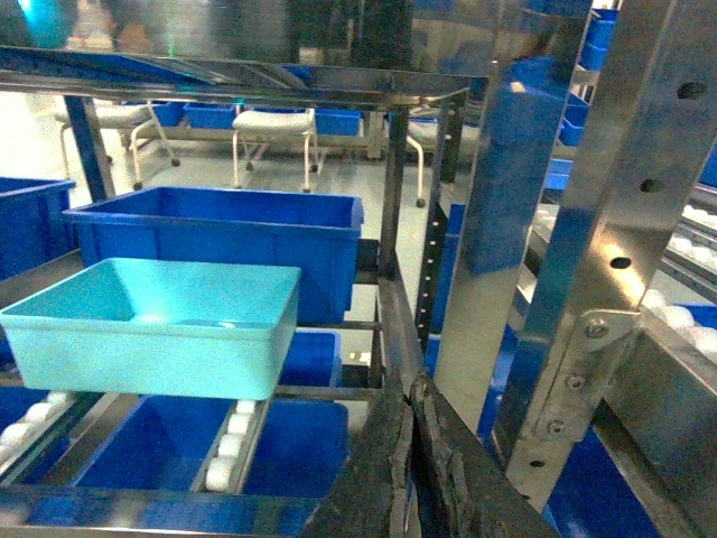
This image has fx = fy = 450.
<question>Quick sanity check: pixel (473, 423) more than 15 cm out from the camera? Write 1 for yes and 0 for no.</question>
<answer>1</answer>
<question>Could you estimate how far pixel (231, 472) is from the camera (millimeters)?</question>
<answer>447 mm</answer>
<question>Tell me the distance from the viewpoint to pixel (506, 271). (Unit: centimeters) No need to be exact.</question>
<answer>25 cm</answer>
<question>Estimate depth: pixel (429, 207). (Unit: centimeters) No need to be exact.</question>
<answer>95 cm</answer>
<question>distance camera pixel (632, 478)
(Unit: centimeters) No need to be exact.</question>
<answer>29 cm</answer>
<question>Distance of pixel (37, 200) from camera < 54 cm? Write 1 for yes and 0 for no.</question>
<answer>0</answer>
